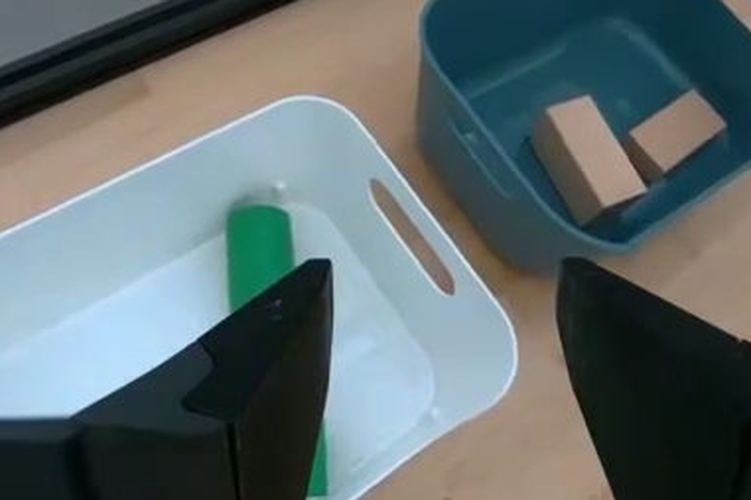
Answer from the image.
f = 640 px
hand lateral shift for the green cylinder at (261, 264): 64 millimetres to the left
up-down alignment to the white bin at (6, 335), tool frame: 92 millimetres down
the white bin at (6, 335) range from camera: 262 millimetres
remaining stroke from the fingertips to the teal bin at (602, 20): 319 millimetres
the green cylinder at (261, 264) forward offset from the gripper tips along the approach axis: 158 millimetres
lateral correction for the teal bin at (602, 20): Right
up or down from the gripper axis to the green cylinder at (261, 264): Down
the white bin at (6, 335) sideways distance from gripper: 166 millimetres to the left
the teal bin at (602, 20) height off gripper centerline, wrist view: 16 millimetres up
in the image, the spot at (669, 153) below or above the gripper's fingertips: Above
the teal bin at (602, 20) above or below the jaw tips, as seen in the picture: Above
